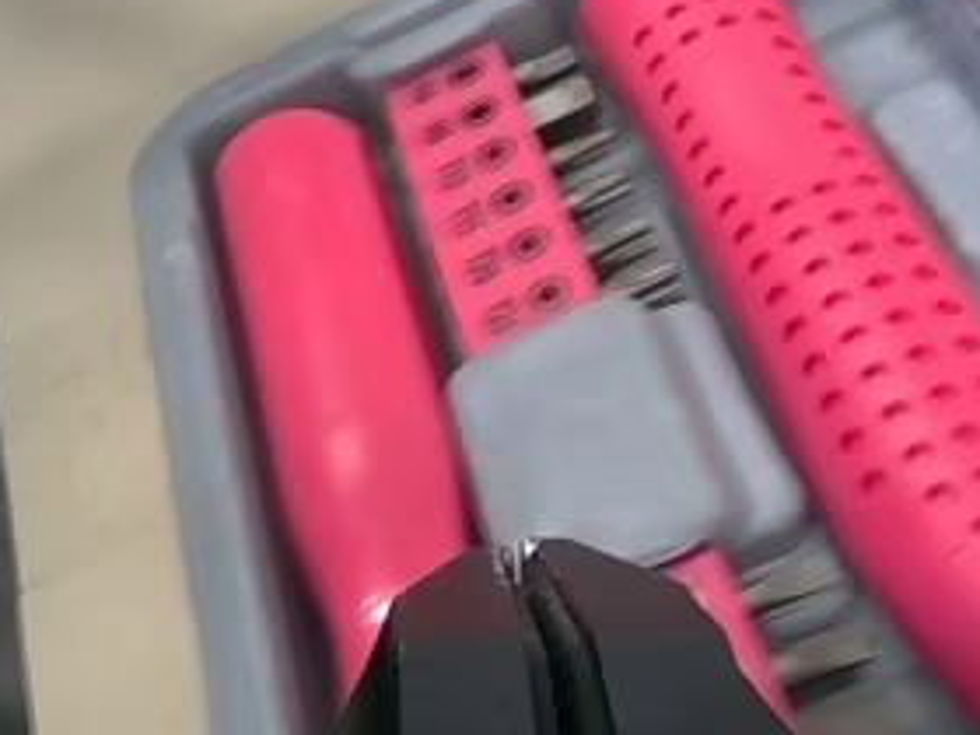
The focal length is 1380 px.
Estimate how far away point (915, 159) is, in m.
0.149
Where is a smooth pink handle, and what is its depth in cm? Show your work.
Position in the image: (943, 474)
Endpoints: (761, 370), (956, 268)
Span in pixels = sqrt((956 - 761)**2 + (370 - 268)**2) = 220 px
Actual span ~ 2.1 cm
Distance = focal length * actual span / span in pixels = 1380 * 2.1 / 220 = 13.2 cm
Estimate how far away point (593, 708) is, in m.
0.072
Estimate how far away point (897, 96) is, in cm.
15.3
